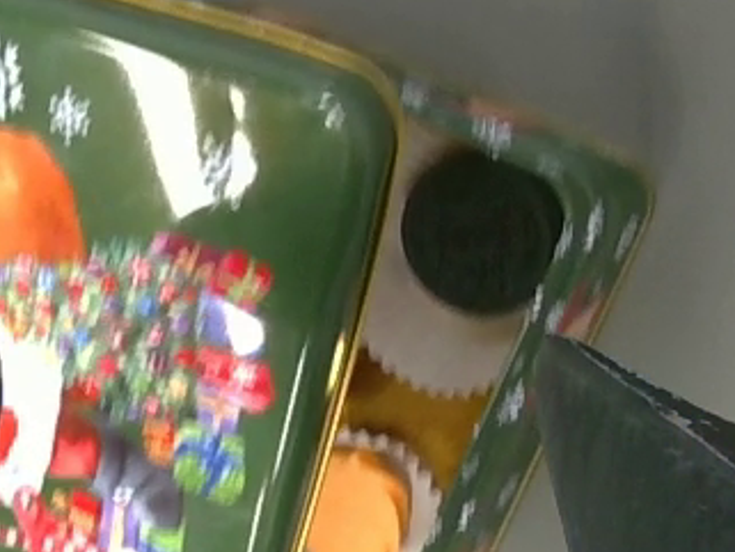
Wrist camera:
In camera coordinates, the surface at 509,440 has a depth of 228 millimetres.
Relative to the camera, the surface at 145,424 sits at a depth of 181 millimetres.
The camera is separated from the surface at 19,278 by 180 millimetres.
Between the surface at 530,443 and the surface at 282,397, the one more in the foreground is the surface at 282,397.
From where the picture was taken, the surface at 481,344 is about 246 millimetres away.
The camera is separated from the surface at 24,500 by 201 millimetres.
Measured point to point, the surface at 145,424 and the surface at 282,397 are 34 millimetres apart.
